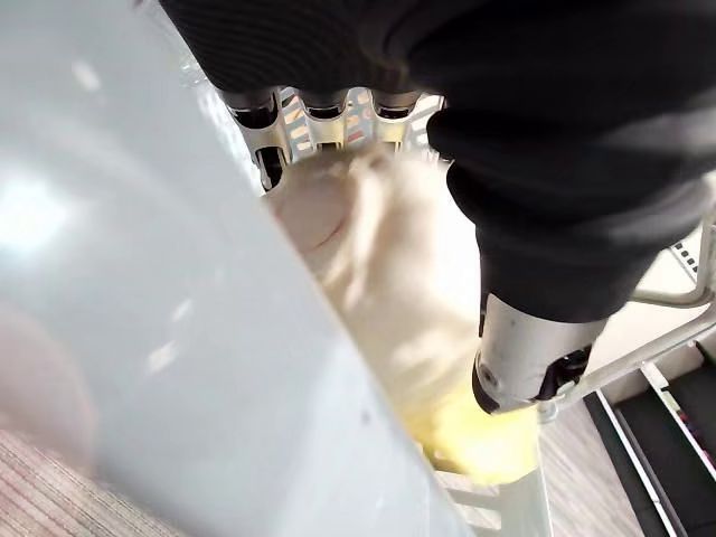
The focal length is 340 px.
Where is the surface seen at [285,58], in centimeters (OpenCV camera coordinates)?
(-1.8, -4.9, 7.6)

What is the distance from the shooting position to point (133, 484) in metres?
0.09

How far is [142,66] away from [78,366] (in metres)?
0.10

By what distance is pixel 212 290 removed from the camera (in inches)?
4.13

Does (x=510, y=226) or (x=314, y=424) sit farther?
(x=314, y=424)

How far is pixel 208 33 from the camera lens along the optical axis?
0.07m

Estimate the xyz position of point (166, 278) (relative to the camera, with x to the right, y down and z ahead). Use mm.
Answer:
(-58, 0, 98)

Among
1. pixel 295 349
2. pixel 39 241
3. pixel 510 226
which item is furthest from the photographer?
pixel 295 349

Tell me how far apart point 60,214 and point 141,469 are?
71 mm

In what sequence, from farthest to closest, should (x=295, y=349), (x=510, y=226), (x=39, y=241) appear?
(x=295, y=349)
(x=39, y=241)
(x=510, y=226)

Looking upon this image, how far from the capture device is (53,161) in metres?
0.09

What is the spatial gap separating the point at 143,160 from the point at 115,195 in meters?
0.02

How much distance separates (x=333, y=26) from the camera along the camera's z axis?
66 millimetres

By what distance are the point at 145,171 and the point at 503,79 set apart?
103mm

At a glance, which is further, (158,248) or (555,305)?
(158,248)

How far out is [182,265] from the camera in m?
0.10

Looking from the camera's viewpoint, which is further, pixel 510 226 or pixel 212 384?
pixel 212 384

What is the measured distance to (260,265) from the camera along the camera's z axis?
0.12 m

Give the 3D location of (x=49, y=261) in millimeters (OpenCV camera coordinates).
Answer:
(-79, -4, 84)

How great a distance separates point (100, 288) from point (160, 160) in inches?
1.81

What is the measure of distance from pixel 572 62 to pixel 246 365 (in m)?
0.10

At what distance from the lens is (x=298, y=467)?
10.6cm

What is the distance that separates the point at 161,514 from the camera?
98 millimetres
